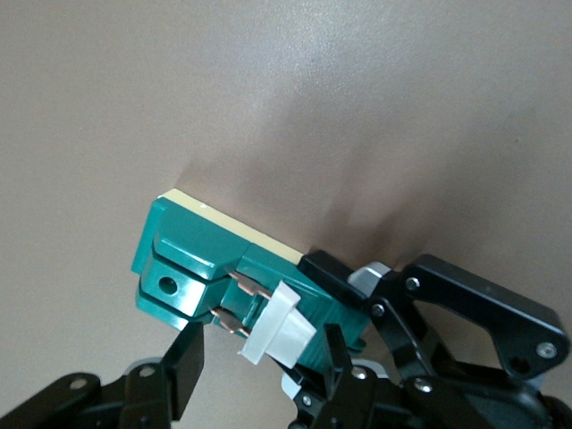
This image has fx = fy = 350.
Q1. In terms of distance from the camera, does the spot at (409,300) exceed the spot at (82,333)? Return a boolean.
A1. false

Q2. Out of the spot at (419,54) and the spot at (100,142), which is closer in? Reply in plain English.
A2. Pretty sure it's the spot at (419,54).

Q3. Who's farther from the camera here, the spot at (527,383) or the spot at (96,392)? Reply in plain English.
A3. The spot at (527,383).

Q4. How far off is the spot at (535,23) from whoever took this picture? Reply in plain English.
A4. Around 13.7 centimeters.

